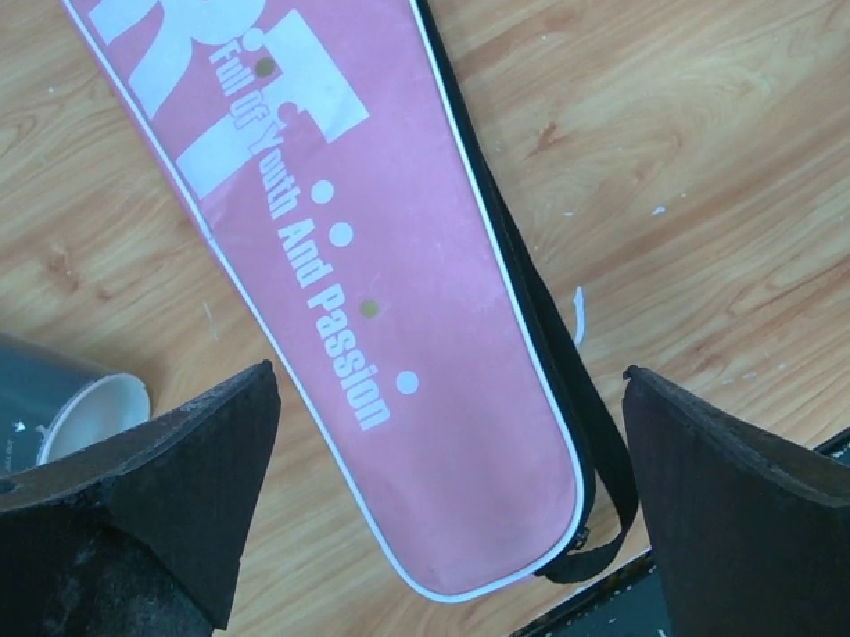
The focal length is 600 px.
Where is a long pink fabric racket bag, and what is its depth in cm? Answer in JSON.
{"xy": [279, 71], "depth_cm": 31.3}
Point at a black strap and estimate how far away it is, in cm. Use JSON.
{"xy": [577, 566], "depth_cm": 25.5}
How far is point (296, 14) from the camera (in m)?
0.316
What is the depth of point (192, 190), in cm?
31.8
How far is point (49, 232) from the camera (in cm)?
34.2
